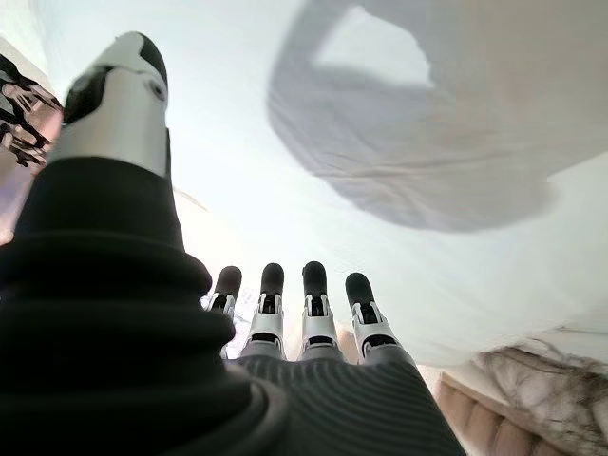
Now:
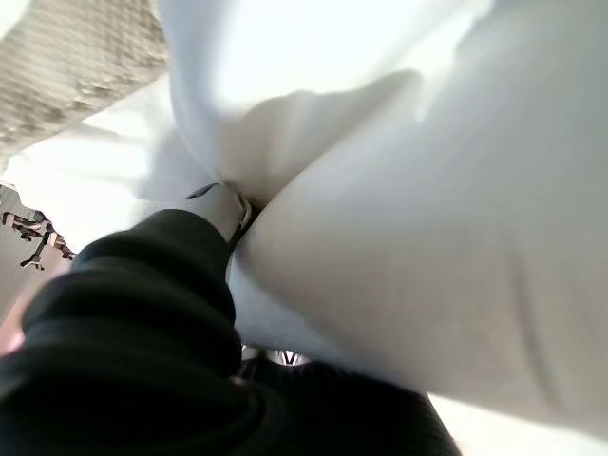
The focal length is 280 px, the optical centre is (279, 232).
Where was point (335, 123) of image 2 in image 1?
out of view
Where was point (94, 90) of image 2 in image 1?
out of view
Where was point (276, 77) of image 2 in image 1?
out of view
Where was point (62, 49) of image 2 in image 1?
out of view
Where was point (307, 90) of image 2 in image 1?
out of view
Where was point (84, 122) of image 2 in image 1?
out of view
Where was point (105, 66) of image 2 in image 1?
out of view
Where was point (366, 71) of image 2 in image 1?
out of view
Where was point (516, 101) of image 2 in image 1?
out of view
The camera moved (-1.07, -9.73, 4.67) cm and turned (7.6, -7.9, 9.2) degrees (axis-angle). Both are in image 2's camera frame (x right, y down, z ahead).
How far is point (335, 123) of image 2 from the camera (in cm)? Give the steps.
Same point in image 1: out of view, so can't triangulate
Depth by eye ≈ 11.7 cm
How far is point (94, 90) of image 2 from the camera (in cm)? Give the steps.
Same point in image 1: out of view, so can't triangulate
Depth by eye ≈ 14.8 cm
